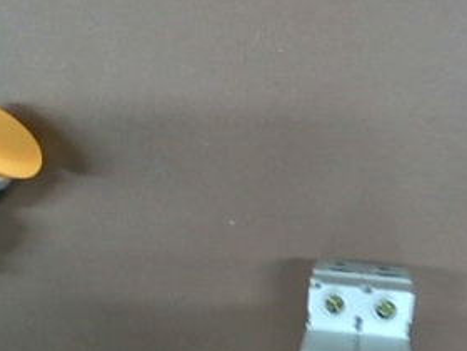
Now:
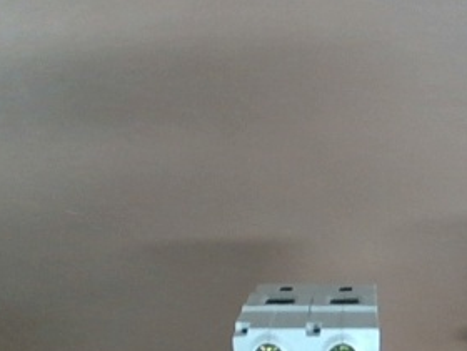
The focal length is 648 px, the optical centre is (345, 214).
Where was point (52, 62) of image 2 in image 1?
[244, 70]
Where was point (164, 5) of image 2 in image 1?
[367, 28]
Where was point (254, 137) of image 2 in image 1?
[433, 170]
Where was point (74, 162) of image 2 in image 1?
[245, 173]
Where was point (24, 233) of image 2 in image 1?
[178, 238]
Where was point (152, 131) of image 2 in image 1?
[331, 150]
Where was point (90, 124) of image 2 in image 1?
[270, 136]
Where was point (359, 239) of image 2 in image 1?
out of view
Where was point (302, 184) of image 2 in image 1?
out of view
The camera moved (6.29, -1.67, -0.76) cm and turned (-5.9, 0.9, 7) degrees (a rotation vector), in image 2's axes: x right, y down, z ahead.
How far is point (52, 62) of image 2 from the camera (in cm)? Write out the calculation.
In image 1: (244, 70)
Lens distortion: small
Without the rotation = (244, 70) rotated by (5.9, -0.9, -7) degrees = (209, 12)
Disparity in x = 209 - 52 = 157 px
Pixels from centre = 209 - 345 = -136 px
Depth = (focal length * move right - pixels from centre * move ahead) / disparity = (648 * 6.29 - (-136) * (-0.76)) / 157 = (4075.92 - 103.36) / 157 = 3972.56 / 157 = 25.3 cm
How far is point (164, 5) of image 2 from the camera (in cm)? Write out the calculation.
In image 1: (367, 28)
Lens distortion: small
Without the rotation = (367, 28) rotated by (5.9, -0.9, -7) degrees = (330, -47)
Disparity in x = 330 - 164 = 166 px
Pixels from centre = 330 - 345 = -15 px
Depth = (focal length * move right - pixels from centre * move ahead) / disparity = (648 * 6.29 - (-15) * (-0.76)) / 166 = (4075.92 - 11.4) / 166 = 4064.52 / 166 = 24.5 cm
